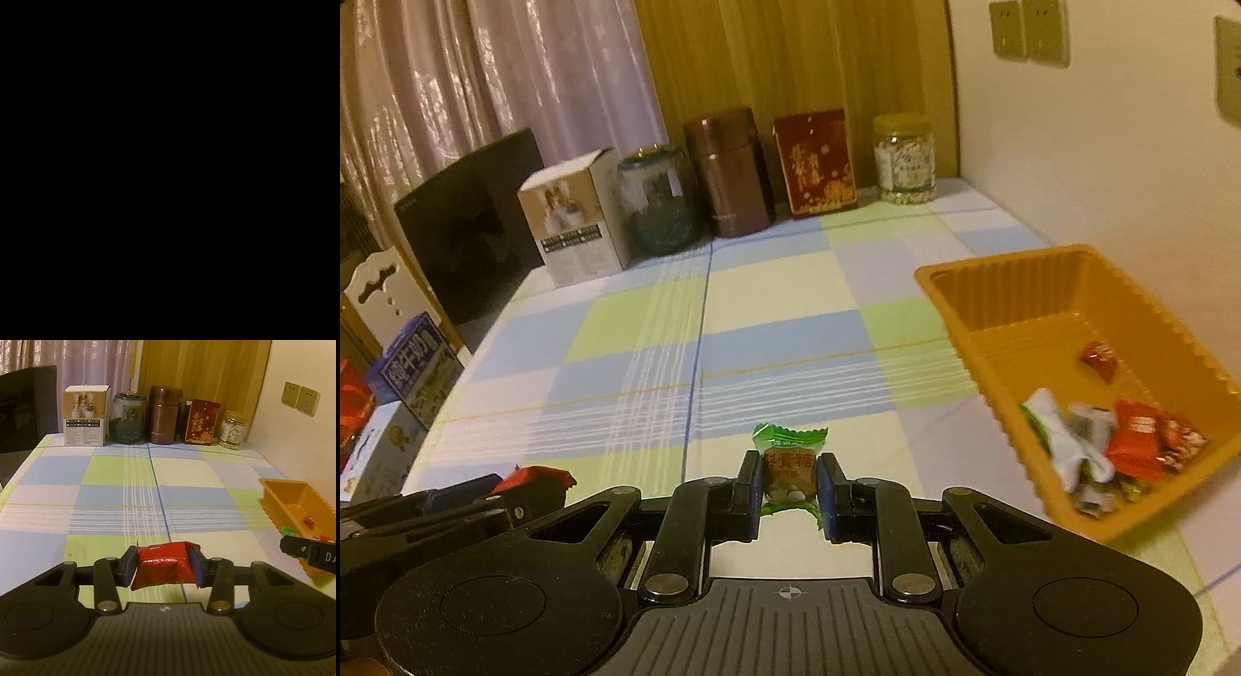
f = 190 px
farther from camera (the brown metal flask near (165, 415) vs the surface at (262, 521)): brown metal flask near (165, 415)
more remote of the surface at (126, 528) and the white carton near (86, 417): white carton near (86, 417)
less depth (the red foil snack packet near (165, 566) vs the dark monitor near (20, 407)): red foil snack packet
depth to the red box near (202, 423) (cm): 61.4
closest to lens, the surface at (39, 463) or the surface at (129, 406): surface at (39, 463)
